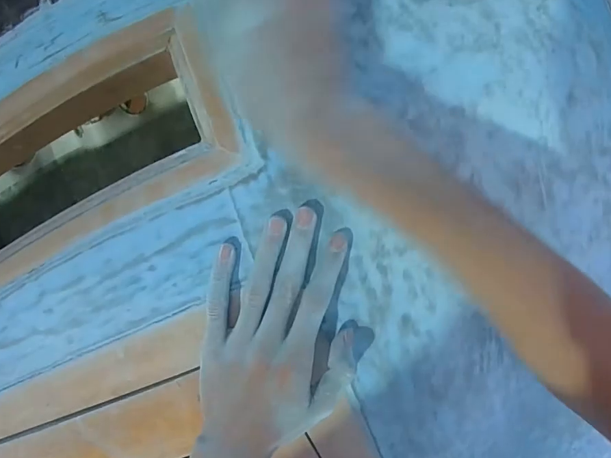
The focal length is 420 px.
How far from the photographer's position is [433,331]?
299 mm

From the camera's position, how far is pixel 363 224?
0.28m

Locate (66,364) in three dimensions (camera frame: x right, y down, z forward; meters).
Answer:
(-0.186, 0.097, 0.274)

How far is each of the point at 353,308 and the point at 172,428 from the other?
17.2cm

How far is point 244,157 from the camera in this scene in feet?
0.87

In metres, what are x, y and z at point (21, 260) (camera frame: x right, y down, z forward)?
(-0.210, 0.016, 0.258)

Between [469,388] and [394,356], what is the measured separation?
82 mm

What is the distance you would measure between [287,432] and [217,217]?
0.15 m

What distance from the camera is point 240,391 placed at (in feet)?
0.84

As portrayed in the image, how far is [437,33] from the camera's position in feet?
0.85

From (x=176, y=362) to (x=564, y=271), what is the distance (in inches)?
10.19

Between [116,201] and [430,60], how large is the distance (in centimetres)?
22.9

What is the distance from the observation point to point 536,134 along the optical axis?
0.912ft

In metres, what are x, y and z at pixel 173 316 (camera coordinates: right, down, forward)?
(-0.092, 0.058, 0.277)

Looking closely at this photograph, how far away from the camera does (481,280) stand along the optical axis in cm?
19.9

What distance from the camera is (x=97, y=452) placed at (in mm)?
289

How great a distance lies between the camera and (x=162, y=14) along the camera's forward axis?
24.0 cm

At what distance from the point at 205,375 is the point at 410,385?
15.8cm
